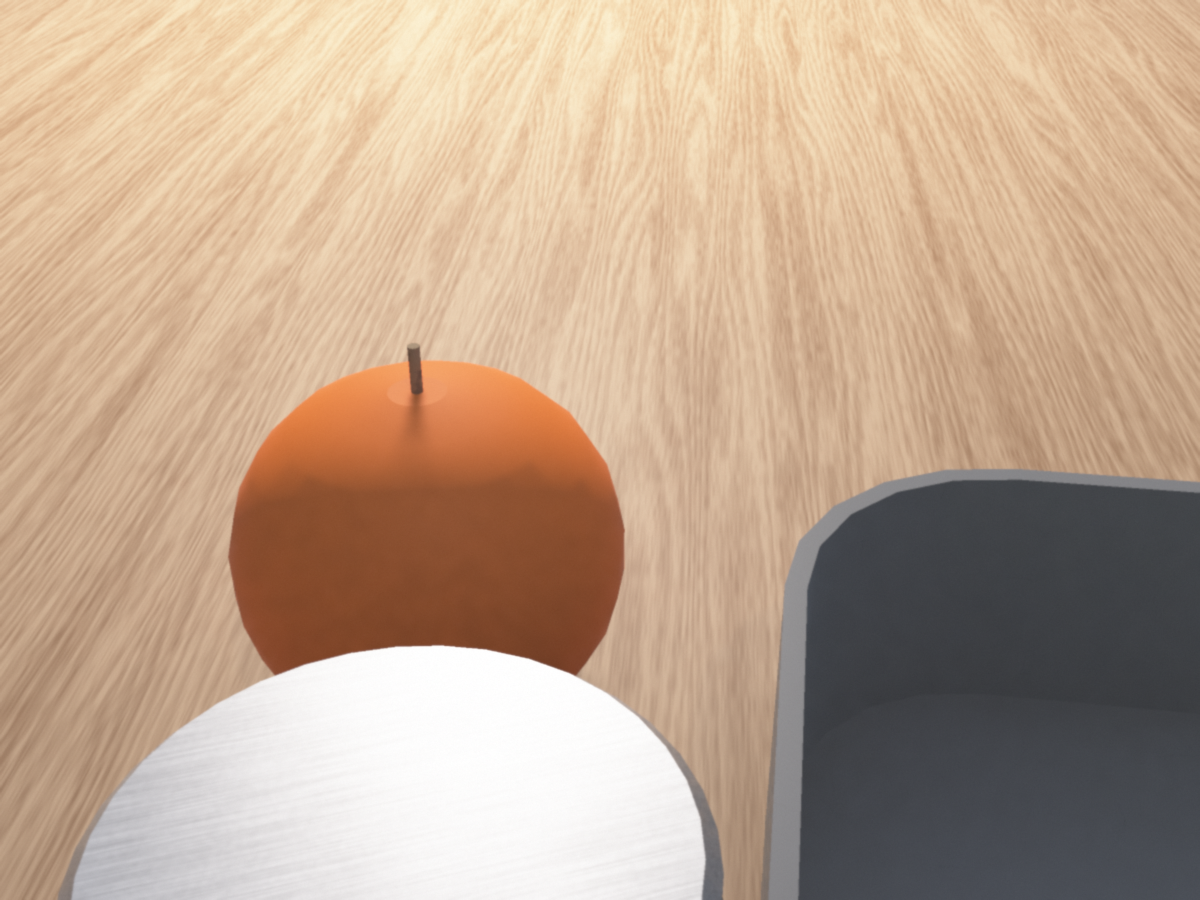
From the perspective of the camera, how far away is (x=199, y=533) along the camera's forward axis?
0.366 meters

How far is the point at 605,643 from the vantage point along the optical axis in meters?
0.327

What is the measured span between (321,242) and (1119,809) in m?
0.363

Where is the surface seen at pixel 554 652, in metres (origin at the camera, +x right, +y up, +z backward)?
(-0.009, -0.040, -0.270)

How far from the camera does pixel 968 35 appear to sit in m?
0.774

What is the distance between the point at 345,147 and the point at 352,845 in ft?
1.697

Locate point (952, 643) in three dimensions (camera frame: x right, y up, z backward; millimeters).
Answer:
(76, -42, -299)

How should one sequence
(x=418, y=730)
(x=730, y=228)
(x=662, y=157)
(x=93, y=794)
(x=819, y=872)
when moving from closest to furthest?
(x=418, y=730)
(x=819, y=872)
(x=93, y=794)
(x=730, y=228)
(x=662, y=157)

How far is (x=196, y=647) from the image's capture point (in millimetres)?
327

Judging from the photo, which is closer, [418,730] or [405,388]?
[418,730]

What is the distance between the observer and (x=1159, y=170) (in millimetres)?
592

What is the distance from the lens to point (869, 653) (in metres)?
0.294

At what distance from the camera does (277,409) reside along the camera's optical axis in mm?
422

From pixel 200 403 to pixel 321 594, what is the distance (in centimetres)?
18.7

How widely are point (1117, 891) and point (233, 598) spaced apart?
0.691 ft

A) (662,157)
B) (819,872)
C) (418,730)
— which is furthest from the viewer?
(662,157)

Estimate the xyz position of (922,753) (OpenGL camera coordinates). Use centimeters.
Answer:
(6.8, -6.4, -29.1)

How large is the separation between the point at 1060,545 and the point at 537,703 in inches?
6.27

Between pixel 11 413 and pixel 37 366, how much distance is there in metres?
0.030

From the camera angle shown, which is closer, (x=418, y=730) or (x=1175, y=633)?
(x=418, y=730)

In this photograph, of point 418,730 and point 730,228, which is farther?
point 730,228

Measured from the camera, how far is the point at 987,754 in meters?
0.291

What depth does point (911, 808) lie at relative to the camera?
278 millimetres
